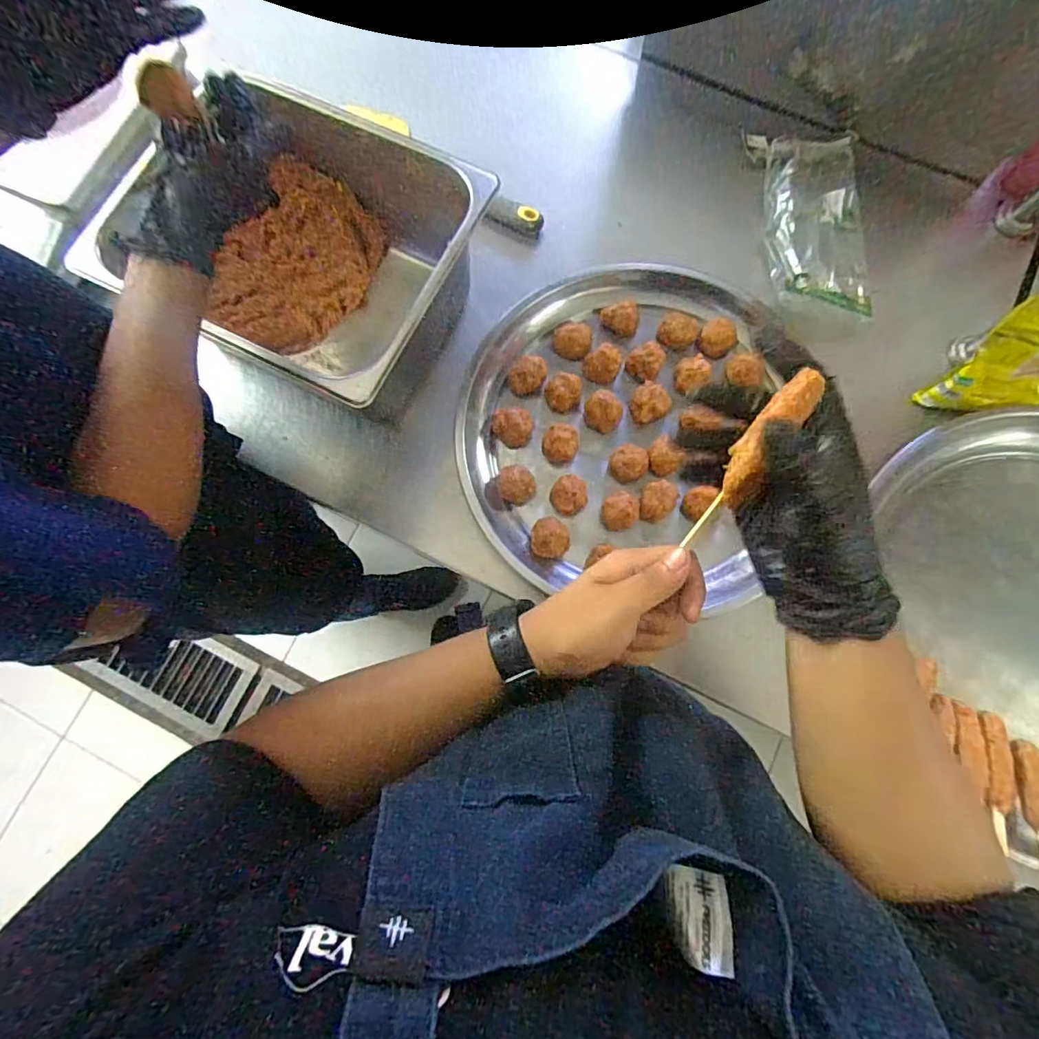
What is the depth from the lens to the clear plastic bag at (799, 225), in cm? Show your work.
Edge pixels: (747, 134), (869, 315)
Actual span across the line of sight: about 25.1 cm
Span in pixels = sqrt((869 - 747)^2 + (315 - 134)^2) = 218 px
Focal length: about 540 px
Depth = focal length * actual span / span in pixels = 540 * 25.1 / 218 = 62.2 cm
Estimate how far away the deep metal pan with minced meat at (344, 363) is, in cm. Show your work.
Edge pixels: (134, 164), (460, 317)
Actual span across the line of sight: about 37.9 cm
Span in pixels = sqrt((460 - 134)^2 + (317 - 164)^2) = 360 px
Depth = focal length * actual span / span in pixels = 540 * 37.9 / 360 = 56.9 cm
